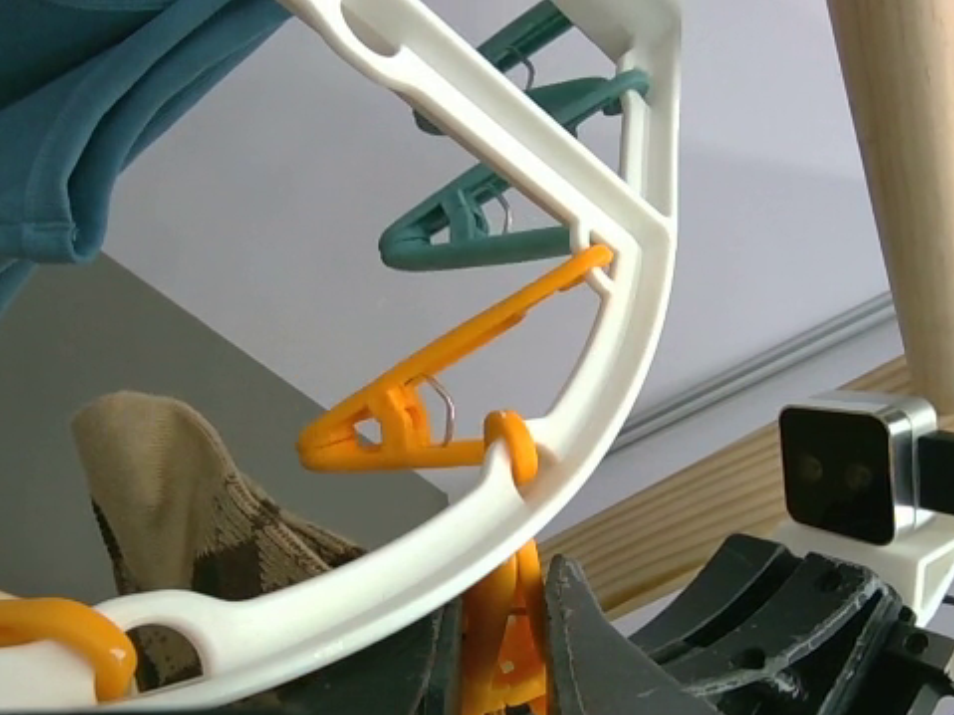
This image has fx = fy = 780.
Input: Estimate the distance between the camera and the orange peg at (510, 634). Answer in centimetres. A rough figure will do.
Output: approx. 14 centimetres
